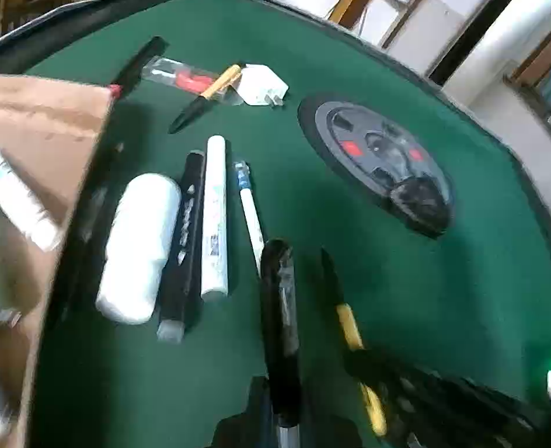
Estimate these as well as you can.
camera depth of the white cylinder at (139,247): 17 centimetres
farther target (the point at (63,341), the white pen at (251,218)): the white pen at (251,218)
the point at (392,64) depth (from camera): 72 centimetres
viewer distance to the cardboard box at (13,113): 21 centimetres
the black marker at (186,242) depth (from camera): 20 centimetres
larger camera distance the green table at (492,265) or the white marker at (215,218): the green table
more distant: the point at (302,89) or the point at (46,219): the point at (302,89)
